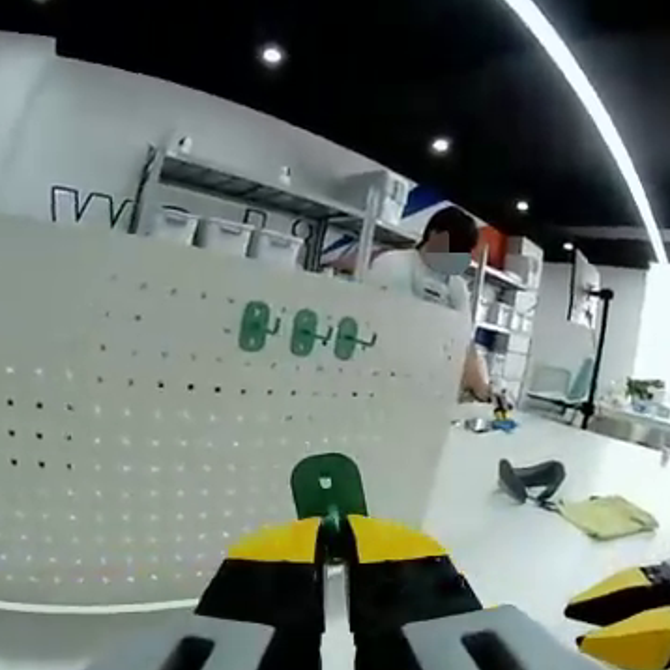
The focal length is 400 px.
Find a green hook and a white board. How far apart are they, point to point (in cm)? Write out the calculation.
Green hook: pixel (326, 483), depth ≈ 13.3 cm
White board: pixel (131, 399), depth ≈ 29.3 cm
Offset across the image ≈ 15.9 cm
Depth offset = 29.3 − 13.3 = 16.0 cm
Distance = √(offset across the image² + depth offset²) = √(15.9² + 16.0²) = 22.6 cm
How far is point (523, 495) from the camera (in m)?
0.754
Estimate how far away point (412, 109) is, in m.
2.967
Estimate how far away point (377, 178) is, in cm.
294.3
